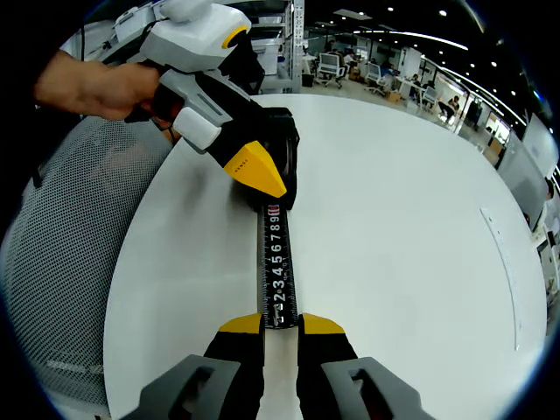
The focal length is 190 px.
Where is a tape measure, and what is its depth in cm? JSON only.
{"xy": [278, 308], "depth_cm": 10.9}
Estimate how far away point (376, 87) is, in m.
3.11
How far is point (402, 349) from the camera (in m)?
0.11
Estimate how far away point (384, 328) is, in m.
0.12
